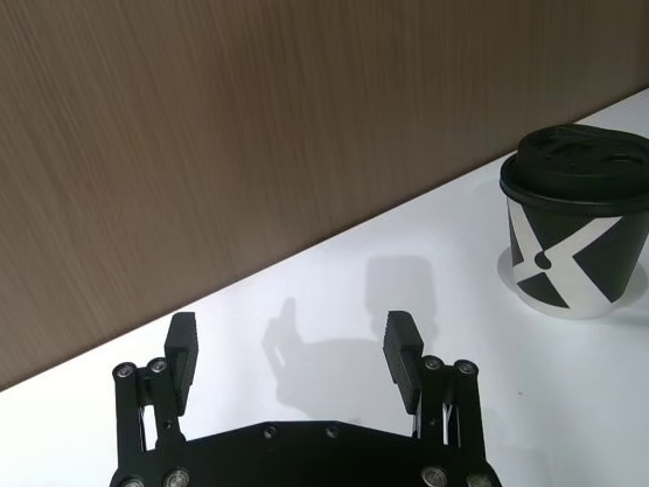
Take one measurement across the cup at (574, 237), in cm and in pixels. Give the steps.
Real size: about 12.2 cm
Opposite edges: (574, 125), (574, 318)
Apparent size = 318 - 125 = 193 px
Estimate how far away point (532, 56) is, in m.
0.485
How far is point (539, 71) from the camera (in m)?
0.499
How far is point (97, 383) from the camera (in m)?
0.335
